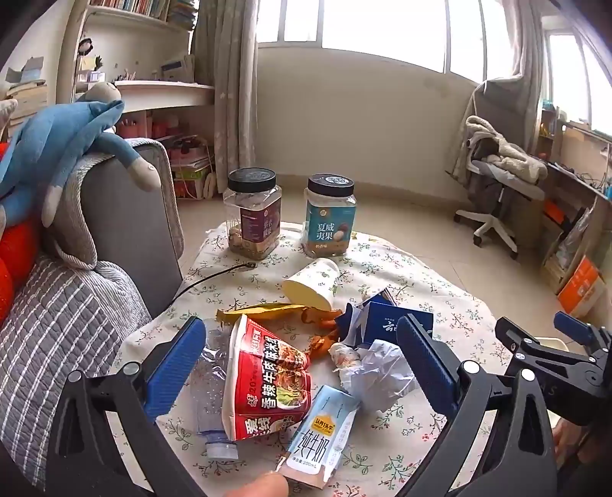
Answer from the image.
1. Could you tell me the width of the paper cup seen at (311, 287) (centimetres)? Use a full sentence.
A gripper closing on the paper cup seen at (311, 287) needs an opening of about 7.5 centimetres.
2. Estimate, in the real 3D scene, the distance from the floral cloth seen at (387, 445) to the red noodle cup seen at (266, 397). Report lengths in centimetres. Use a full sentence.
The distance of the floral cloth seen at (387, 445) from the red noodle cup seen at (266, 397) is about 15.8 centimetres.
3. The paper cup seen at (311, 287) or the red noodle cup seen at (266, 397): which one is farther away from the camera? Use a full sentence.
Of the paper cup seen at (311, 287) and the red noodle cup seen at (266, 397), the one farther from the camera is the paper cup.
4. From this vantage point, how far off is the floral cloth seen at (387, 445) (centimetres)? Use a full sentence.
The floral cloth seen at (387, 445) is at a depth of 18.9 centimetres.
